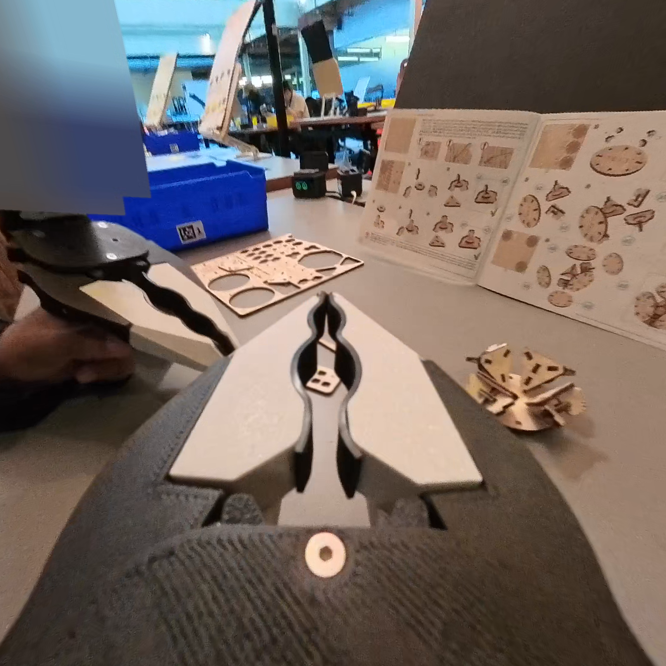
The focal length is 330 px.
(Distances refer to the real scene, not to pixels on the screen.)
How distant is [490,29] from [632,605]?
50.2 centimetres

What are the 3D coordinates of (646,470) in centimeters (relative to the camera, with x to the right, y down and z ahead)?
(17.4, 7.5, 19.0)

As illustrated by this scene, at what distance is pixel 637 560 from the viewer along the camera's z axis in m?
0.155

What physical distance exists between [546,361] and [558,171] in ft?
0.650

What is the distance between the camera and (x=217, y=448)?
0.230 feet

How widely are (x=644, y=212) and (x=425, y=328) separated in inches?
7.60

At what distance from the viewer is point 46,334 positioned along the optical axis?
21.8 centimetres

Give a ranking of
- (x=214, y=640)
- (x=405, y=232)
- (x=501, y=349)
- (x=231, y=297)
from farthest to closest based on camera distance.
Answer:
(x=405, y=232) > (x=231, y=297) > (x=501, y=349) > (x=214, y=640)

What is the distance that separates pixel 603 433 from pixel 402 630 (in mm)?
231

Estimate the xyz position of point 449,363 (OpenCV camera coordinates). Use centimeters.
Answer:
(9.5, 2.4, 27.3)

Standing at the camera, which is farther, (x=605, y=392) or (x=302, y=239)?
(x=302, y=239)

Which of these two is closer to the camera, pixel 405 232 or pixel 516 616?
pixel 516 616

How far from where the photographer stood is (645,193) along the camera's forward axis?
0.266 meters

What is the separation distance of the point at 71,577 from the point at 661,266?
1.237 ft

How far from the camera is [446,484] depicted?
0.065m

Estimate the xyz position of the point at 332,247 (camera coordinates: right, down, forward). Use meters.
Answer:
(-0.001, -0.133, 0.504)

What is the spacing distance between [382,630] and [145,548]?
0.038 metres

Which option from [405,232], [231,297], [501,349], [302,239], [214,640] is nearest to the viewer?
[214,640]

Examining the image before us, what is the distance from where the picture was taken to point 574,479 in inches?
7.42

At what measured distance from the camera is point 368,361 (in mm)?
94

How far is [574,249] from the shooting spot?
304mm

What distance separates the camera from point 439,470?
2.63 inches

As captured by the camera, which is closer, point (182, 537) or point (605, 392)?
point (182, 537)
